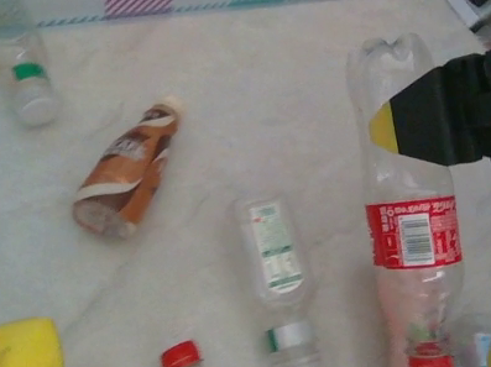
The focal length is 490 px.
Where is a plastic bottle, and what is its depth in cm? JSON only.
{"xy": [411, 208], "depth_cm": 32.6}
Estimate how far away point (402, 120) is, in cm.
30.3
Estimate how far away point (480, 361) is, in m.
0.429
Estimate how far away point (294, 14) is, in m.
0.689
